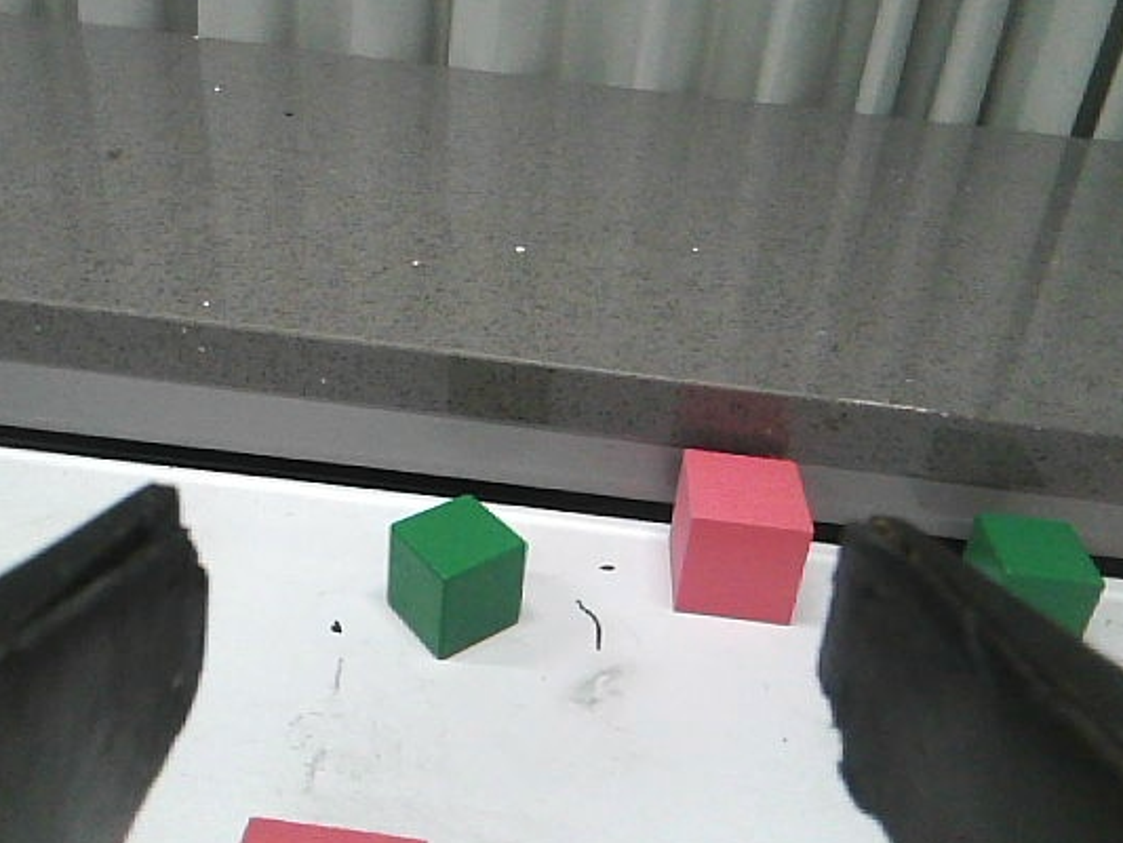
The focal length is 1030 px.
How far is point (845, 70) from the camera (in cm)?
114.1
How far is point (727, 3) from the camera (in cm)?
113.0
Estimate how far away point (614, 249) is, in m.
0.70
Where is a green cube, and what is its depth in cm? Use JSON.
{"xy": [458, 561], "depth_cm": 47.4}
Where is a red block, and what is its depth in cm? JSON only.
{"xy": [742, 519], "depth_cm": 50.4}
